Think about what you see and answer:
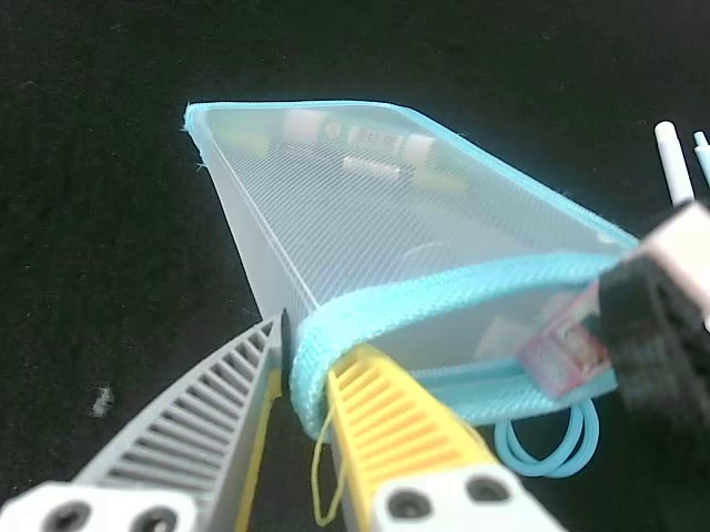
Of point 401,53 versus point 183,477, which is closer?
point 183,477

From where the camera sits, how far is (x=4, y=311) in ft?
0.92

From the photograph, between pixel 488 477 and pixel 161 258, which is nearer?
pixel 488 477

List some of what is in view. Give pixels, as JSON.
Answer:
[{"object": "light-blue ring", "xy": [546, 442]}]

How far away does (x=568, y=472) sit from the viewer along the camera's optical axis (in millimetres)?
249

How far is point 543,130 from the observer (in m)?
0.37

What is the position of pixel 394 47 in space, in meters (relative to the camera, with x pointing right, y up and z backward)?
(0.032, 0.173, -0.406)

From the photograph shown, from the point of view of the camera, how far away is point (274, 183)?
9.03 inches

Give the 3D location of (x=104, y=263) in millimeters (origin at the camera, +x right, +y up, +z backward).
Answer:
(-149, -1, -299)

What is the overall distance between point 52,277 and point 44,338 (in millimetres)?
38

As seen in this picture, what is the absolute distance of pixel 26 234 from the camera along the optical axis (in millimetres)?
307

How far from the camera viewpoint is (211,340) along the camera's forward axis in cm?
27.8

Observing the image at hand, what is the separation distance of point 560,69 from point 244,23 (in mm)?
257

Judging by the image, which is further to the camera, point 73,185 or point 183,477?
point 73,185

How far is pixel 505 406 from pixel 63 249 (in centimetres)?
27.3

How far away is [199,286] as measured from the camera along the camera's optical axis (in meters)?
0.29

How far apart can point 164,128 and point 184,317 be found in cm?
14.8

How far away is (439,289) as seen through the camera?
13.4cm
